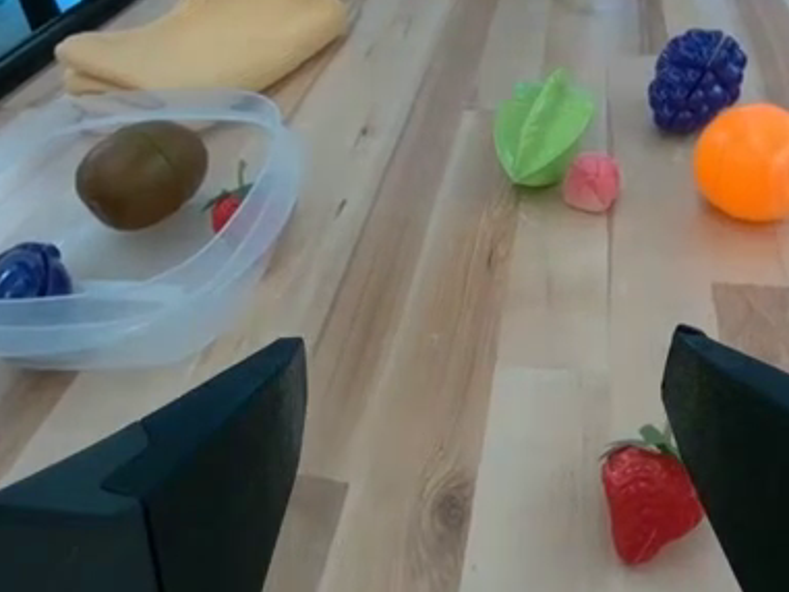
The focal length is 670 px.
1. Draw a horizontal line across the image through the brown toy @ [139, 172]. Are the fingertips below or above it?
below
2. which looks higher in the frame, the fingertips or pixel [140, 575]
the fingertips
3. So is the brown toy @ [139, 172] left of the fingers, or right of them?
left
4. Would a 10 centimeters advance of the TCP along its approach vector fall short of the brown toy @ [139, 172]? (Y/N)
Y
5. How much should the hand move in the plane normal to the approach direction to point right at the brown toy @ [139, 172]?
left 14.5 centimeters; down 2.0 centimeters
